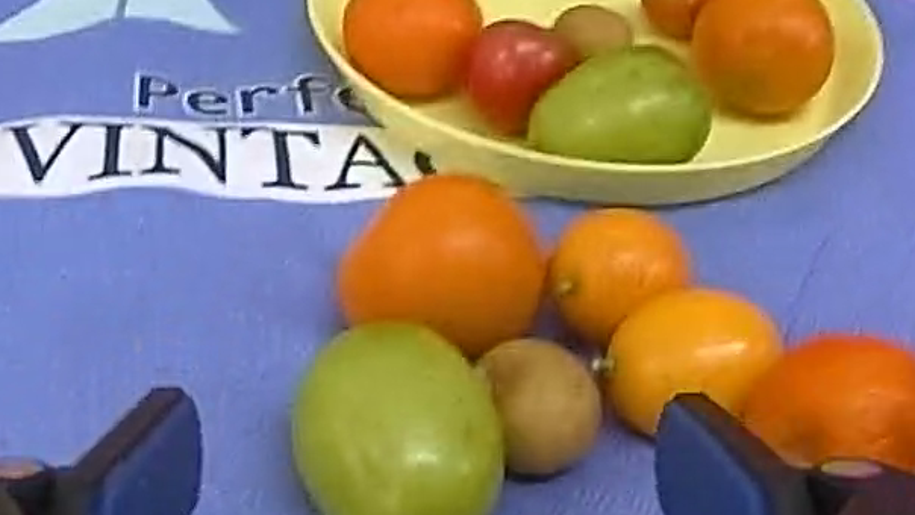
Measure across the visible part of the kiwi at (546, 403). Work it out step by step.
Physical size ≈ 2.7 cm
Opposite edges: (528, 339), (566, 470)
Size in the image = √((566 − 528)² + (470 − 339)²) = 136 px
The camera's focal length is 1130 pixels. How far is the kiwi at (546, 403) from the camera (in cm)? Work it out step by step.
Depth = focal length × physical size / size in the image = 1130 × 2.7 / 136 = 22.4 cm
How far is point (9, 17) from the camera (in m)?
0.37
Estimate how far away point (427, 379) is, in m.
0.20
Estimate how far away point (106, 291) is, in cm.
25.3
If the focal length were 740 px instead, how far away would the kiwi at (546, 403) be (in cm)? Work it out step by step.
Depth = focal length × physical size / size in the image = 740 × 2.7 / 136 = 14.7 cm
